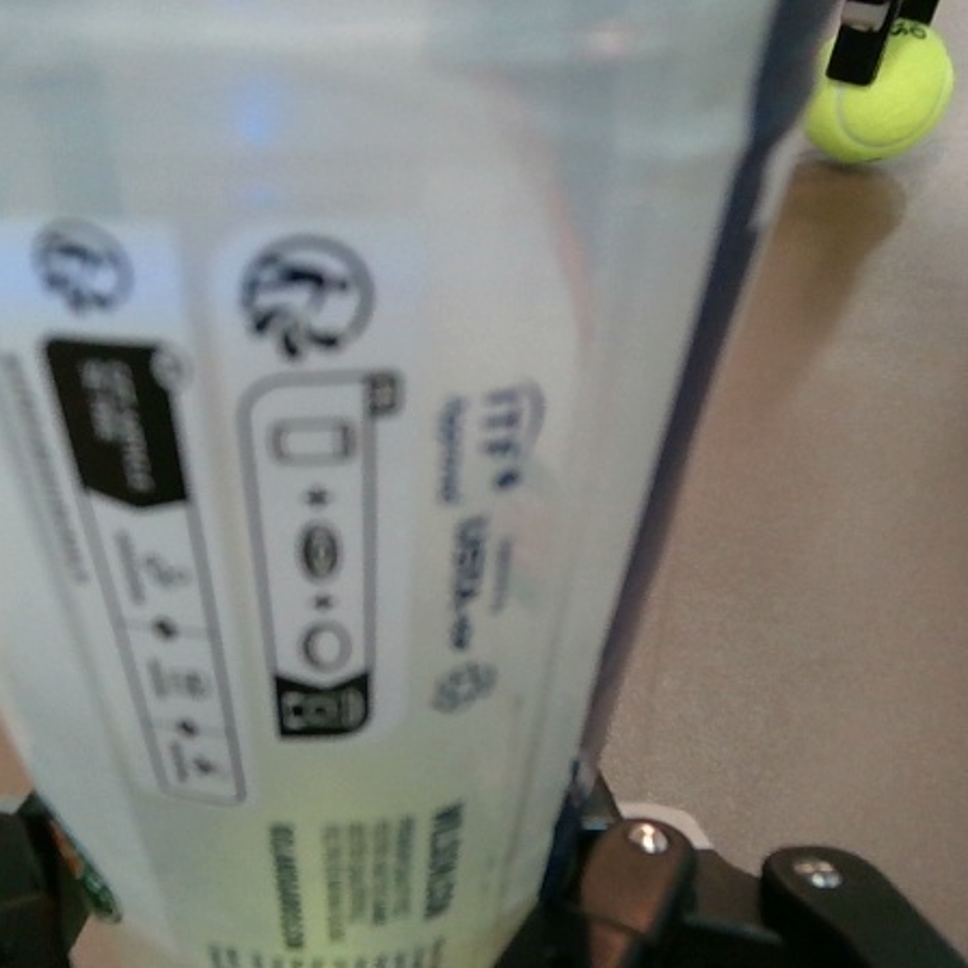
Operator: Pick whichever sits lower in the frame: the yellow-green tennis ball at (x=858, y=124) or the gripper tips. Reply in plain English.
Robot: The gripper tips are lower in the frame.
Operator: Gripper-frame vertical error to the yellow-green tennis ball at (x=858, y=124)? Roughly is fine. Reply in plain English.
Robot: In the gripper frame, the vertical correction needed to align with the yellow-green tennis ball at (x=858, y=124) is 20 centimeters up.
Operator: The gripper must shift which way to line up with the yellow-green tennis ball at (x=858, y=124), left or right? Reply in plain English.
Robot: The yellow-green tennis ball at (x=858, y=124) is positioned to the gripper's right.
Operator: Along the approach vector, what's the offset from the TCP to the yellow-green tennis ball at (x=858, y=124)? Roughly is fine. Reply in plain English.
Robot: In the pointing direction, the distance still to close between the jaws and the yellow-green tennis ball at (x=858, y=124) is 26 centimeters.
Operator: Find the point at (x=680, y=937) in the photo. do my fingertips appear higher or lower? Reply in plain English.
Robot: The fingertips are higher in the photo.
